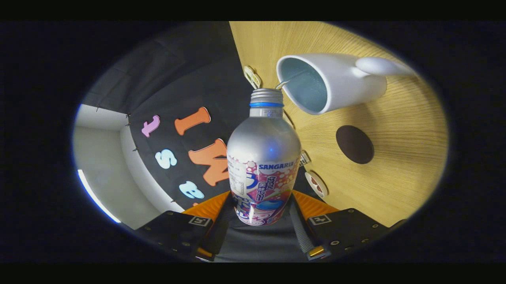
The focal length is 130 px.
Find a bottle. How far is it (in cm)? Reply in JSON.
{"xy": [264, 149], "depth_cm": 8.8}
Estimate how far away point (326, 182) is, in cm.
46.6
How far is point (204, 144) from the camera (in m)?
0.889
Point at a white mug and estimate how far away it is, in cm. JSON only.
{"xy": [338, 81], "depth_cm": 6.5}
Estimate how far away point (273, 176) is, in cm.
9.4
